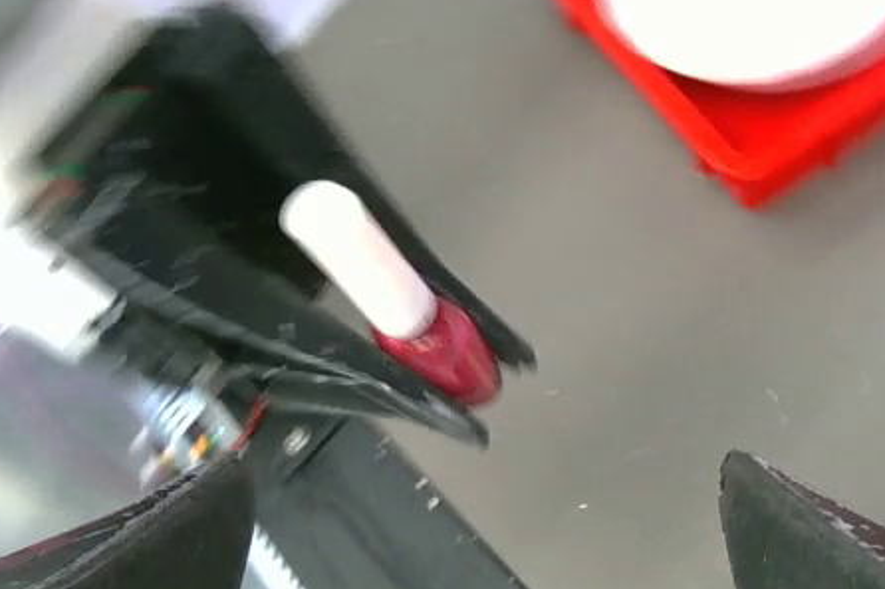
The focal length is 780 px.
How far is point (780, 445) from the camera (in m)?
0.465
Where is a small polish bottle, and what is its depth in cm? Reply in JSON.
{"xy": [421, 326], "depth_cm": 20.3}
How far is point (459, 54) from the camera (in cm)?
65.8
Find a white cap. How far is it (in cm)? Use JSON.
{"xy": [324, 217], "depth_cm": 19.0}
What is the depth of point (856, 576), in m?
0.093
